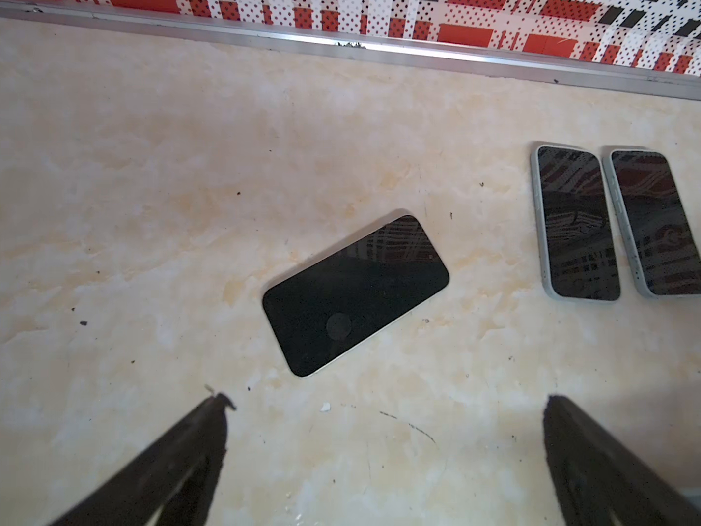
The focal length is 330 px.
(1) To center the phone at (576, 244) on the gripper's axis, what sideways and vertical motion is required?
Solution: right 18.4 centimeters and down 6.7 centimeters
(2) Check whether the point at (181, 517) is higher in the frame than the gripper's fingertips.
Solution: no
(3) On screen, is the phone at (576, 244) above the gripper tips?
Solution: yes
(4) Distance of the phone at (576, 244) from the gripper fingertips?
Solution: 28.8 centimeters
